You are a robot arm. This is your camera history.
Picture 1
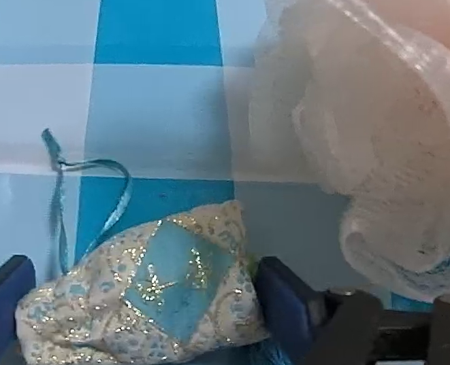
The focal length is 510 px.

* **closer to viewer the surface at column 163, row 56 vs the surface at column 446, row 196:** The surface at column 446, row 196
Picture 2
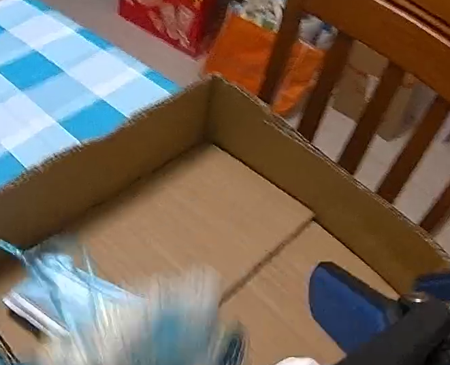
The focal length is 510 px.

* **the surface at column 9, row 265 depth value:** 335 mm
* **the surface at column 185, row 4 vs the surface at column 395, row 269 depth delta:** 1356 mm
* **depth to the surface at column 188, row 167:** 430 mm
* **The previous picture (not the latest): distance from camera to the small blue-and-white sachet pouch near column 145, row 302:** 131 mm
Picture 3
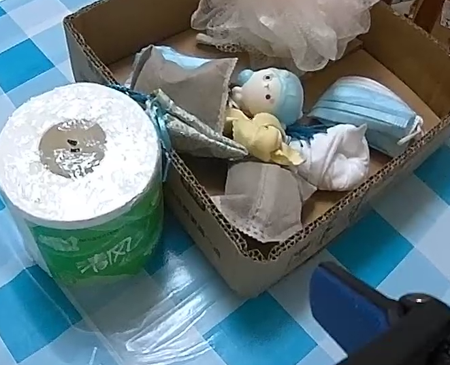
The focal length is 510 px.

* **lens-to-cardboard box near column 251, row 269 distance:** 298 mm
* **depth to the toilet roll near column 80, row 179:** 274 mm
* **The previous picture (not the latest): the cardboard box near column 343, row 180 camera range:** 369 mm
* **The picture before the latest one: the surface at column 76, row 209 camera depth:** 364 mm
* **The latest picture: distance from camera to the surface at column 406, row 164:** 356 mm
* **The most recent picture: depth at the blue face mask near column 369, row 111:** 389 mm
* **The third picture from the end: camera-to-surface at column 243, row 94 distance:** 209 mm
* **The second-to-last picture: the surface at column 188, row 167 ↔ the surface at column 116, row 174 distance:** 71 mm
